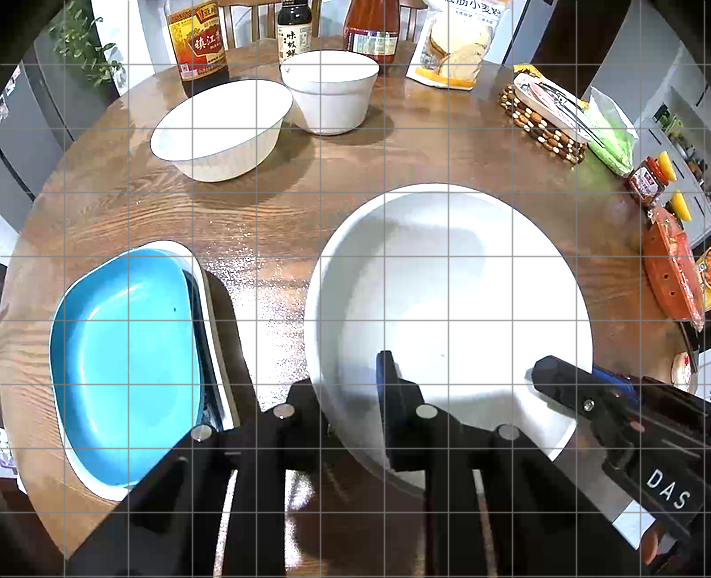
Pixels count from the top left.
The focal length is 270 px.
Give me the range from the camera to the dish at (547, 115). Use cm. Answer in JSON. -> {"value_cm": 24.7}
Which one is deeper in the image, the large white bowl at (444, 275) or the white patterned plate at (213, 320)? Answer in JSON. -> {"value": "large white bowl"}
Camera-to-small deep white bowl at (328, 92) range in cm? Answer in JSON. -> {"value_cm": 16.8}
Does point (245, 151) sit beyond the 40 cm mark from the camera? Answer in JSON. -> {"value": false}
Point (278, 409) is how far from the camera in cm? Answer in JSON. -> {"value_cm": 7.7}
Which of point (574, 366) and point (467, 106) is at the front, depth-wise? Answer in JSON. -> {"value": "point (574, 366)"}
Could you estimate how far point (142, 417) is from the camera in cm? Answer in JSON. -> {"value_cm": 11.0}
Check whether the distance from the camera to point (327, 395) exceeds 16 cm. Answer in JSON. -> {"value": false}
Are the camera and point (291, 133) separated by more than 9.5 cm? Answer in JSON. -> {"value": true}
